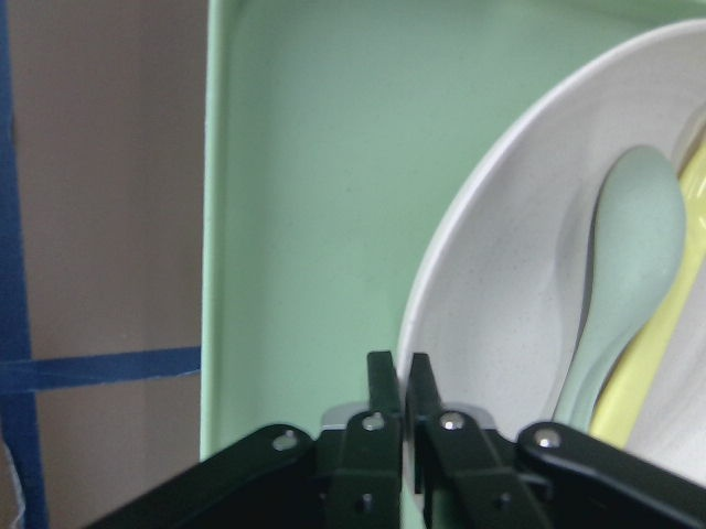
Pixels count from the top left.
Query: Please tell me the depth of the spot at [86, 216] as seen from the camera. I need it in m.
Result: I'd estimate 0.166 metres.
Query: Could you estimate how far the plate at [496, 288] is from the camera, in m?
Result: It's about 0.177 metres away.
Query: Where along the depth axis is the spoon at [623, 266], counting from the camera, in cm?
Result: That's 18.2 centimetres.
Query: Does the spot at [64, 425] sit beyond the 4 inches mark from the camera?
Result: yes
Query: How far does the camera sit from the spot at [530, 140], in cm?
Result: 15.4 centimetres, roughly.
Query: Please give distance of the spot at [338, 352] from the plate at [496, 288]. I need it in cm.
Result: About 6.2 centimetres, straight-line.
